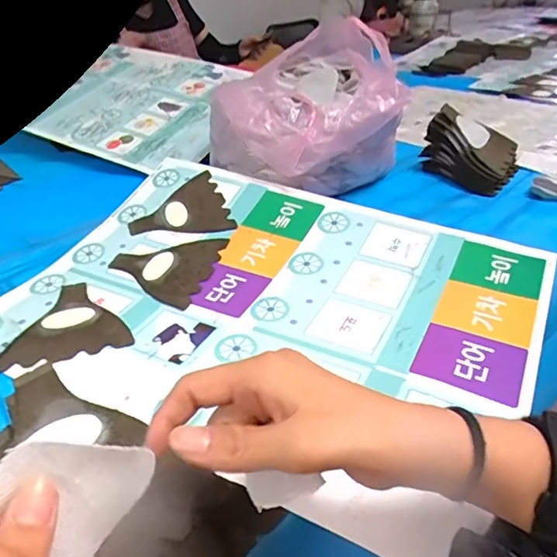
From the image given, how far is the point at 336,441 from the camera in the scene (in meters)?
0.217

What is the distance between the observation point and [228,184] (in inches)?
26.61

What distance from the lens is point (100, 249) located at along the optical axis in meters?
0.616

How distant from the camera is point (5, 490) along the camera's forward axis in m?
0.187

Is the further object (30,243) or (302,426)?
(30,243)

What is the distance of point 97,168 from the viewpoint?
0.838 m

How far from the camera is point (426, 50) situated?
4.945 ft

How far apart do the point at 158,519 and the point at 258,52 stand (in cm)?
154.8

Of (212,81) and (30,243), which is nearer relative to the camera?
(30,243)

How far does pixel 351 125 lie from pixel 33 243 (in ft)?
1.482

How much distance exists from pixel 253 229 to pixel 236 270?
76 mm

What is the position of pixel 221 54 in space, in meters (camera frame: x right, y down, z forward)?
(-0.196, -0.768, 1.669)

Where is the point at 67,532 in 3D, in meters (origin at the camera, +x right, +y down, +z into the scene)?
(-0.086, 0.103, 0.198)

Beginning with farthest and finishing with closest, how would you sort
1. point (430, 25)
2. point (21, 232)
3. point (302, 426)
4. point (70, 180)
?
1. point (430, 25)
2. point (70, 180)
3. point (21, 232)
4. point (302, 426)

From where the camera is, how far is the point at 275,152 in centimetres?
64.3

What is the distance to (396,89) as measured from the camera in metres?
0.659

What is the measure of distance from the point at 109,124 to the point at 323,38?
1.414ft

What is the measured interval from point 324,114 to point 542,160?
33.9 cm

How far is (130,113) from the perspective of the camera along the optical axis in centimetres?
95.8

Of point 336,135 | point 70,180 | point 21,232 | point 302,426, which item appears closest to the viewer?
point 302,426

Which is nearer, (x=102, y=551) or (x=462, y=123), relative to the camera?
(x=102, y=551)

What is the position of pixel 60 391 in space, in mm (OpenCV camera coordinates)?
(-146, 76, 327)

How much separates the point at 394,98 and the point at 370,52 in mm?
154
